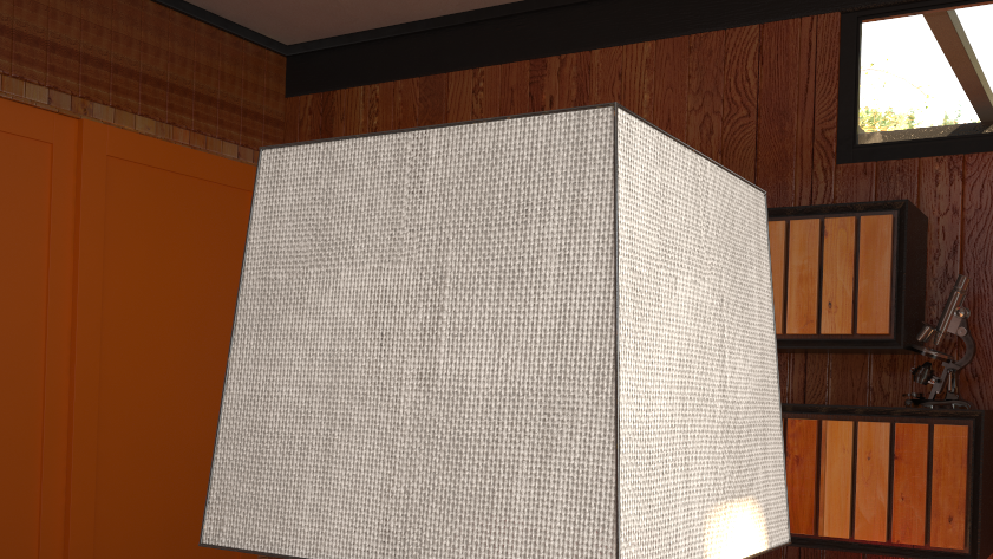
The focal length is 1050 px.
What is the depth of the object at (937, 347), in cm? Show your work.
Edge pixels: (960, 274), (946, 407)
Actual size ≈ 35.5 cm
Size in pixels = √((960 − 946)² + (407 − 274)²) = 134 px
Depth = focal length × actual size / size in pixels = 1050 × 35.5 / 134 = 278.2 cm
